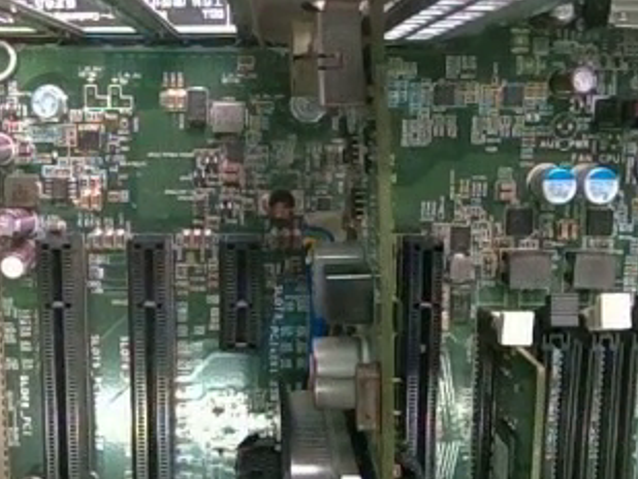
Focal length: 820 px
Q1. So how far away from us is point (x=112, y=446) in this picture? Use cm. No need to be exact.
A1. ~19 cm.

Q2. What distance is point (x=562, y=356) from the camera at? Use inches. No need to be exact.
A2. ~8 in.

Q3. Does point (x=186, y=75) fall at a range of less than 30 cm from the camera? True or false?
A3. True.

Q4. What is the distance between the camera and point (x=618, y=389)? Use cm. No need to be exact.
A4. ~19 cm.

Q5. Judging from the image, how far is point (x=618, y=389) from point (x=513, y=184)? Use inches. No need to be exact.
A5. ~2 in.

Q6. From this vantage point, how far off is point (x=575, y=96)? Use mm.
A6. ~183 mm.

